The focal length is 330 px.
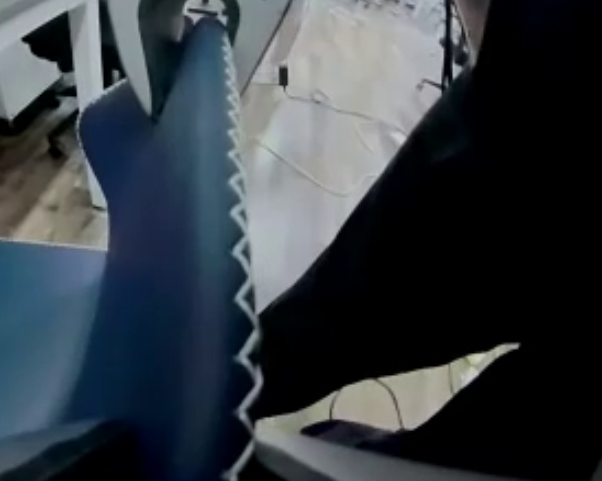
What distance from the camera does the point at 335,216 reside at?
132.7 centimetres

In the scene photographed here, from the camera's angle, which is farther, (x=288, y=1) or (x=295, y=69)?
(x=295, y=69)

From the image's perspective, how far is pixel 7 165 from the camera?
881mm

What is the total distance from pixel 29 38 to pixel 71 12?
1.614ft

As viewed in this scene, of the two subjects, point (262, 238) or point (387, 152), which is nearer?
point (262, 238)

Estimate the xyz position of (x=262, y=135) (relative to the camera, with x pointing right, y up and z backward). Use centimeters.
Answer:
(-15.3, 47.5, -149.0)

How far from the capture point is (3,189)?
820 millimetres

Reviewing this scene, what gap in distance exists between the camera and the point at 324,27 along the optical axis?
113.50 inches

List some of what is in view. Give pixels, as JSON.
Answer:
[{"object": "backrest", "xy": [185, 247]}]

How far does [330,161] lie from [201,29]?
1.391 meters

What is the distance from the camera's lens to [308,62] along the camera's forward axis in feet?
7.203

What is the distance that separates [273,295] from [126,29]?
0.917 metres

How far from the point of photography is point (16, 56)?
2.769 ft

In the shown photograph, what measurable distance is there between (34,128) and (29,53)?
0.319m

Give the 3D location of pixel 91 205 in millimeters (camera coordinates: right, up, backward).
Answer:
(-668, 128, -928)

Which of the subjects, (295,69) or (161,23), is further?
(295,69)

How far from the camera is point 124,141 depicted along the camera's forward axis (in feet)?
0.703

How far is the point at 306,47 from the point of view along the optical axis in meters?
2.383
